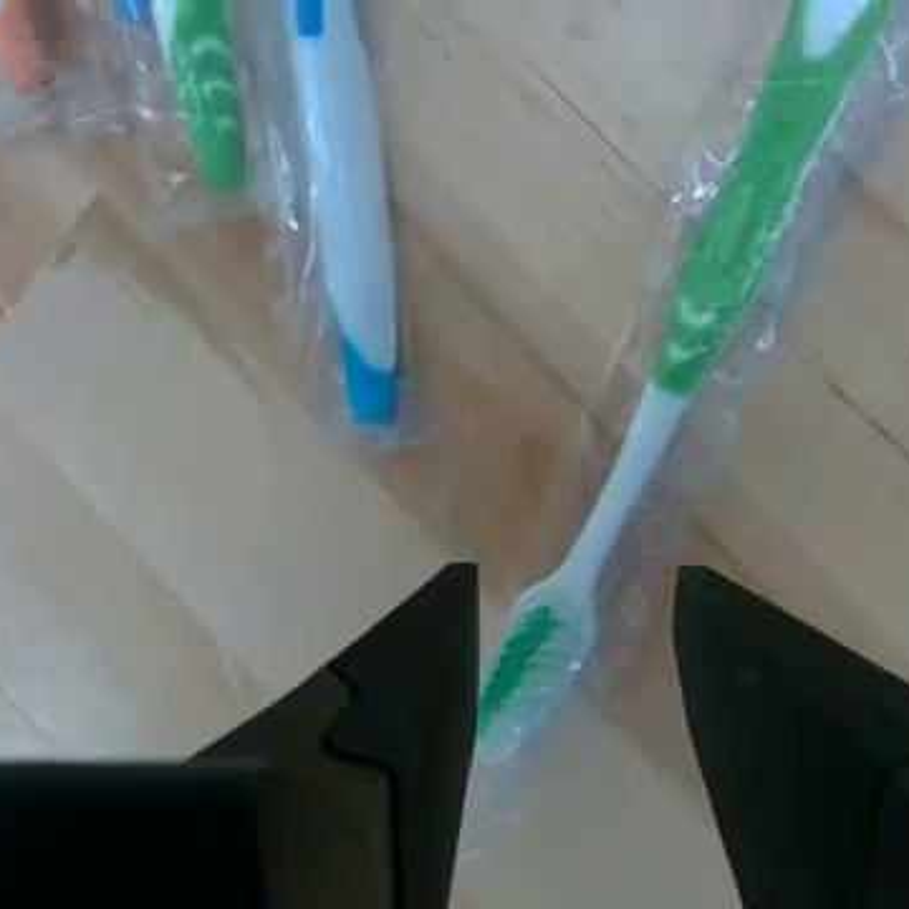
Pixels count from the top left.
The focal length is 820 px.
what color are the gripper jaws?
black

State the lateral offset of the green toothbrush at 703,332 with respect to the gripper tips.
1.9cm to the right, more or less.

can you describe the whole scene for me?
a few toothbrushes in clear plastic wrappers are lying on a light wooden surface. one lies with its bristle end between two black gripper jaws, while the others are only partly in view near the top left.

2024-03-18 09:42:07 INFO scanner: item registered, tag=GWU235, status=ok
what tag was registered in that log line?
the registered tag was GWU235.

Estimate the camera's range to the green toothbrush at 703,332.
Close to 12.1cm.

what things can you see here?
there are a few plastic-wrapped toothbrushes on a wooden surface, plus the black jaws of a gripper.

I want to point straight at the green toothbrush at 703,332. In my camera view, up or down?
Up, in its own frame.

